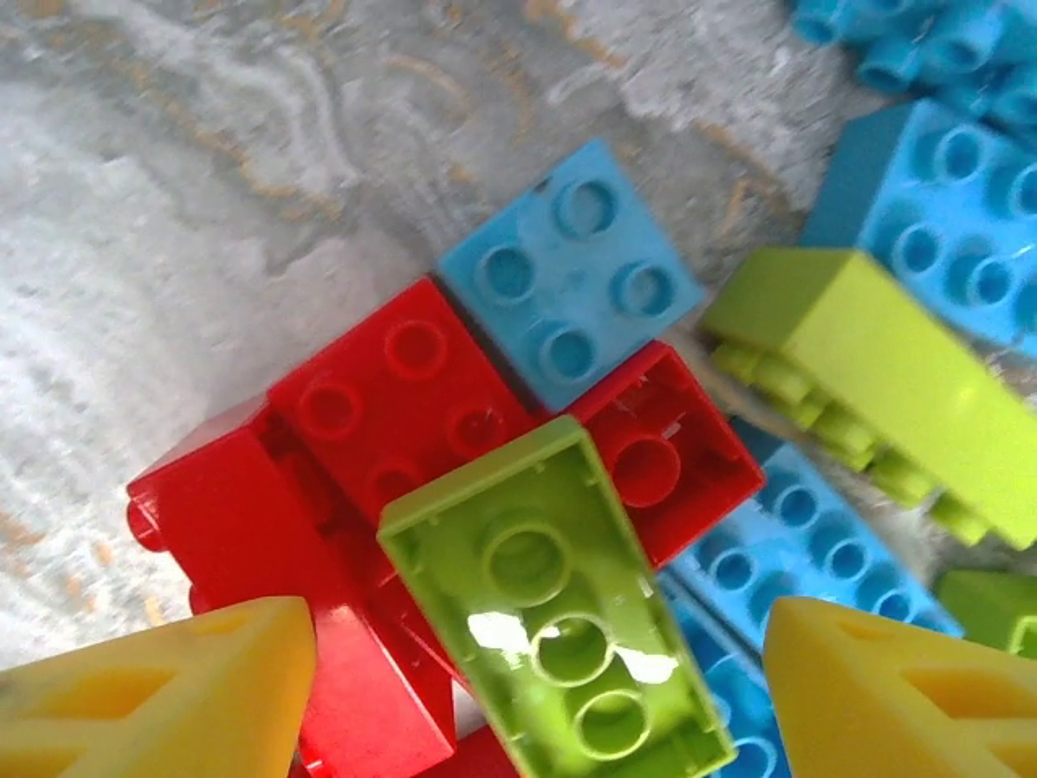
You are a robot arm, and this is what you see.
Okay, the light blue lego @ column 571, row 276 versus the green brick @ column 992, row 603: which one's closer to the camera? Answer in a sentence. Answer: Of the light blue lego @ column 571, row 276 and the green brick @ column 992, row 603, the shallower in depth is the light blue lego.
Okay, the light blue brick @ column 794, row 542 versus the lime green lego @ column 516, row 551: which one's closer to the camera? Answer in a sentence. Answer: Of the light blue brick @ column 794, row 542 and the lime green lego @ column 516, row 551, the shallower in depth is the lime green lego.
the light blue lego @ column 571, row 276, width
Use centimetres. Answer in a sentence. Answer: The true width of the light blue lego @ column 571, row 276 is 3.2 cm.
